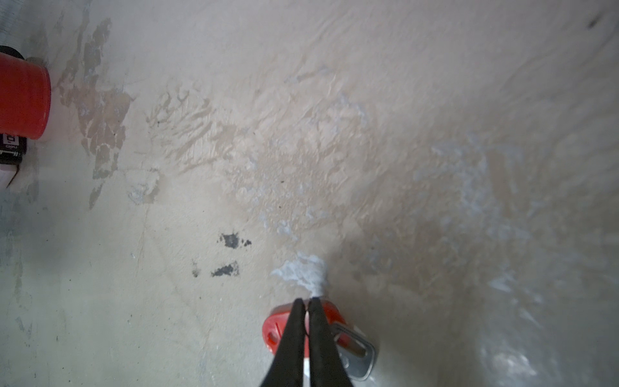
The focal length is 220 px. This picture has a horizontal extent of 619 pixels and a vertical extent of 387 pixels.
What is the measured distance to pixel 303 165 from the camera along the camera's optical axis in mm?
112

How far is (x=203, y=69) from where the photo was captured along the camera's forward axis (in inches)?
5.82

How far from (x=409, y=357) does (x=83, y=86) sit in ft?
1.162

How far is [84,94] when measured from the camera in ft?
0.752

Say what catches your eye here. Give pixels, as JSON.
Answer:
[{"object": "red-tagged key", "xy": [278, 326]}]

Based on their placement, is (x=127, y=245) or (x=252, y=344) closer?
(x=252, y=344)

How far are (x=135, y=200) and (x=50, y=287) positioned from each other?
0.206 m

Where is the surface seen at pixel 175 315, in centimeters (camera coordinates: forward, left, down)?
(15.5, 9.3, 8.3)

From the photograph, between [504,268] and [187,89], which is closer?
[504,268]

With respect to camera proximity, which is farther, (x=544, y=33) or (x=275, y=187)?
(x=275, y=187)

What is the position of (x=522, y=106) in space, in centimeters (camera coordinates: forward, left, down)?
(7.5, -7.5, -2.7)

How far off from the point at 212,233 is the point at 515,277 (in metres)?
0.148

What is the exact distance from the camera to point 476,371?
0.079 m

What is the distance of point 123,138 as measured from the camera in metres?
0.191

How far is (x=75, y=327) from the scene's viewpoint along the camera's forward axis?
0.744ft

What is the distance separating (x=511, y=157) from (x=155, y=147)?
0.213m

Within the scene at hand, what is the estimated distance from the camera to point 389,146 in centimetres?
9.4

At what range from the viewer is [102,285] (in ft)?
0.667
